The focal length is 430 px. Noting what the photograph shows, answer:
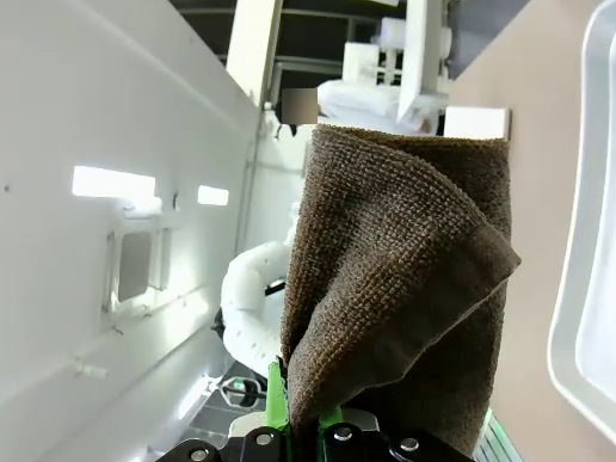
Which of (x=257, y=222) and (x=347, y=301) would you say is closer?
(x=347, y=301)

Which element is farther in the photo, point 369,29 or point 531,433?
point 369,29

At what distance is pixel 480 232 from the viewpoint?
0.102 meters

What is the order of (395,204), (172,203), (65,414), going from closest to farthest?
1. (395,204)
2. (65,414)
3. (172,203)

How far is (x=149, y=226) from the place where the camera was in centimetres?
330.7

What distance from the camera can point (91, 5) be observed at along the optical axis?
216.2cm

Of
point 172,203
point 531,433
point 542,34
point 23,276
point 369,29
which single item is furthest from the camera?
point 369,29

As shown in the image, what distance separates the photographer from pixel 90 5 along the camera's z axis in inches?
84.61

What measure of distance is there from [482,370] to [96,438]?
3216mm

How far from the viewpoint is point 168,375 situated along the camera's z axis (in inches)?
152.40

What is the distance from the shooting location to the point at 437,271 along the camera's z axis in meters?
0.103

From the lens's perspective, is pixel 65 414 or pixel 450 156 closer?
pixel 450 156

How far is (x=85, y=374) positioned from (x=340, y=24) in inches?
205.24

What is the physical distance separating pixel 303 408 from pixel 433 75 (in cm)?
190.9

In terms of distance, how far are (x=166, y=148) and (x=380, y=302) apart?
3.636 metres

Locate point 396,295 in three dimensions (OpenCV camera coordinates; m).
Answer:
(0.022, 0.015, 0.103)

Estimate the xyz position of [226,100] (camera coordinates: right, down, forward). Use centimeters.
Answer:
(-89.7, -145.8, 466.7)

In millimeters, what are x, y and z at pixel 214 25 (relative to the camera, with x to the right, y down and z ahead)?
(-1201, -2723, 5237)

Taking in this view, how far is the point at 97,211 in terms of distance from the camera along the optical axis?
2570 mm

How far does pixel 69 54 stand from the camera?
2088 mm

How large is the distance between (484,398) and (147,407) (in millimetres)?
3865

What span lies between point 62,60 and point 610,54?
2.502m

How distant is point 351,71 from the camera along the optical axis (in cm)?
501.3
